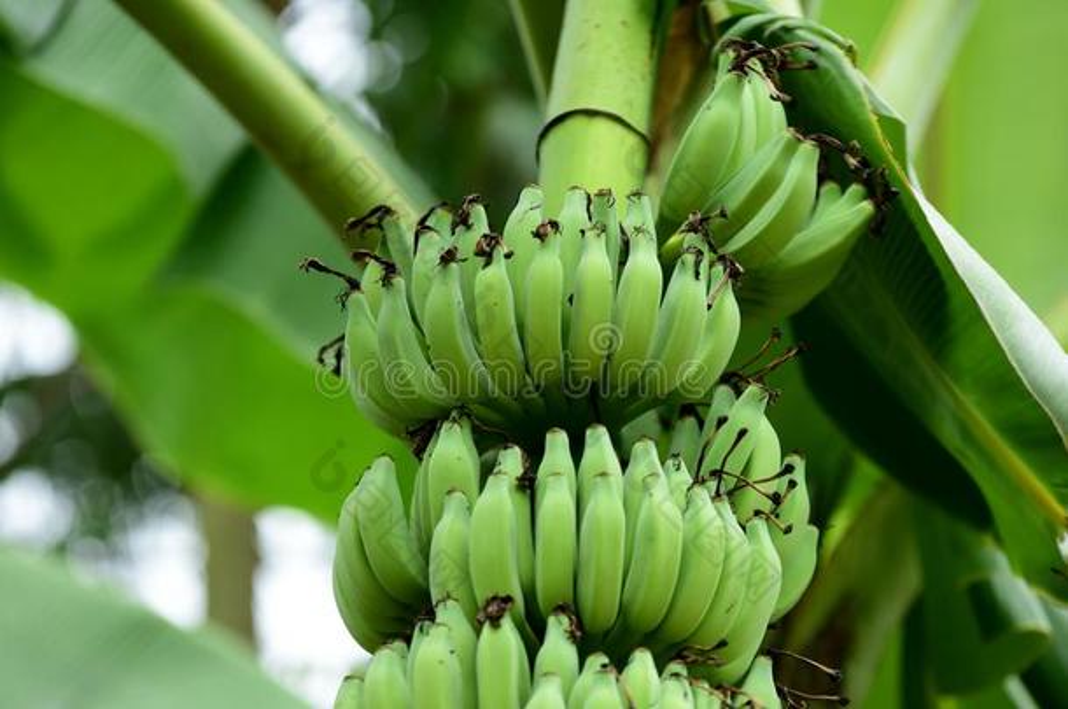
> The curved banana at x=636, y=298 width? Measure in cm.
3 centimetres
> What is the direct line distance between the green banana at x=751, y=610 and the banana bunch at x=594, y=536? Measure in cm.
11 centimetres
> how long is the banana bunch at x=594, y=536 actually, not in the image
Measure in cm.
29 centimetres
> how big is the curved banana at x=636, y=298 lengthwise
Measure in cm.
12 centimetres
